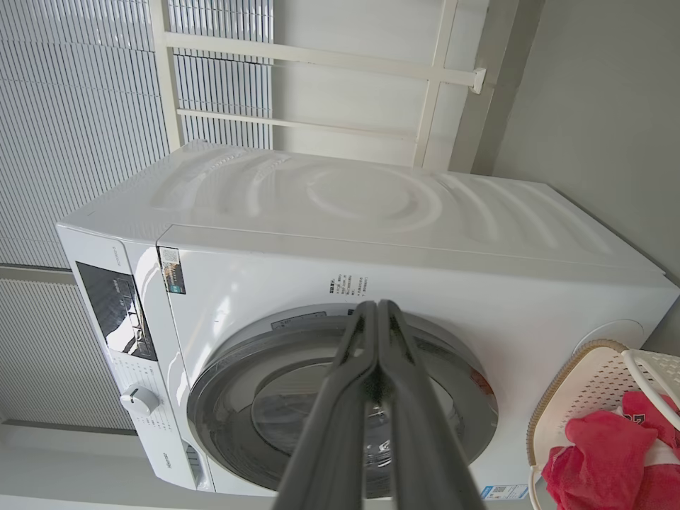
what depth is the point at (543,322) at
[millimetres]
457 millimeters

How far back from the lens is the point at (430,80)? [millimetres]
1193 millimeters

What's the depth of the point at (350,276) in this frame? [millimetres]
436 millimeters

Estimate how far from the lens the point at (526,239) is. [millimetres]
540 millimeters

Tell me the distance from the viewpoint to the point at (422,309). [millimetres]
453 millimeters

Length of the straight line joining the point at (239,291) and the point at (430,80)? [millimetres]
1063 millimeters

